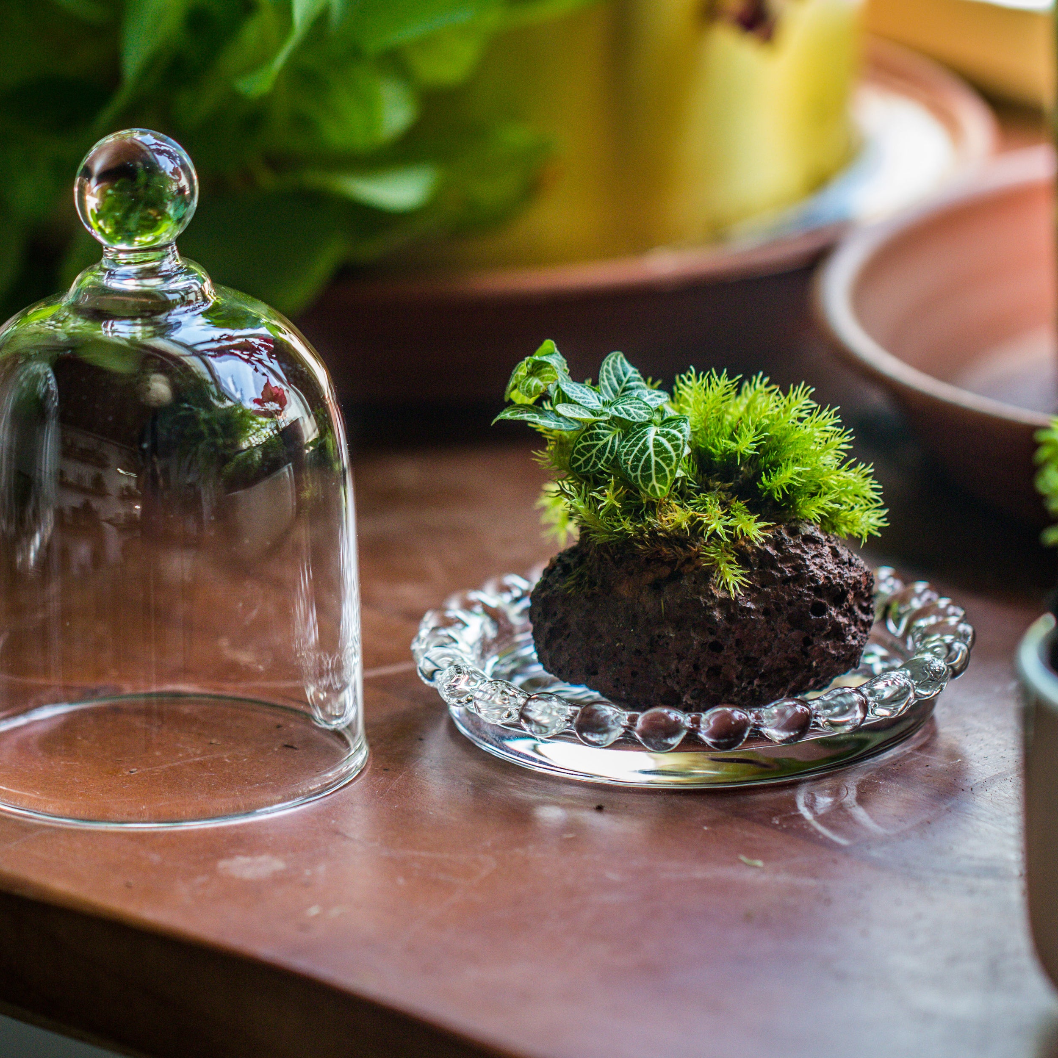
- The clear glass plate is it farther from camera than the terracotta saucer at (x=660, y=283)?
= no
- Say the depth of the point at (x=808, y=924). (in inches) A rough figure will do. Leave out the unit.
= 20
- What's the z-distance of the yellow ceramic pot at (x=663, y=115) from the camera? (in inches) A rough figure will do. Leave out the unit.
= 31
